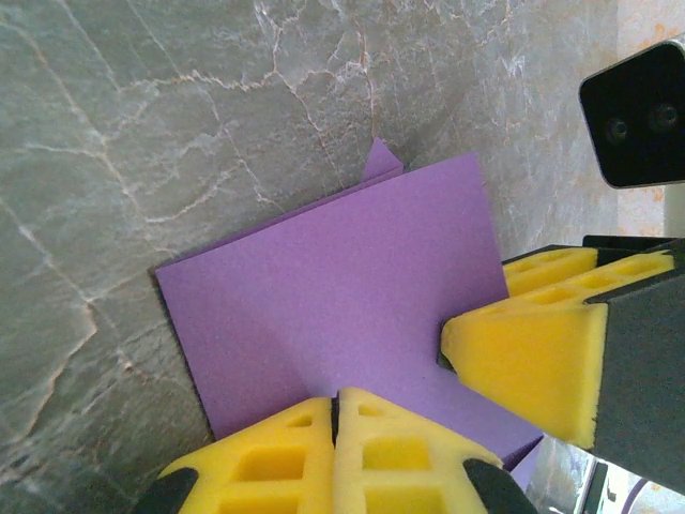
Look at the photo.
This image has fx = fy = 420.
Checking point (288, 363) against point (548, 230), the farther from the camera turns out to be point (548, 230).
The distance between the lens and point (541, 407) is 9.8 centimetres.
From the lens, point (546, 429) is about 9.8 centimetres away.
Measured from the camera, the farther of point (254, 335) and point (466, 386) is point (466, 386).
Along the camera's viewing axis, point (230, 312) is 7.7 centimetres out.
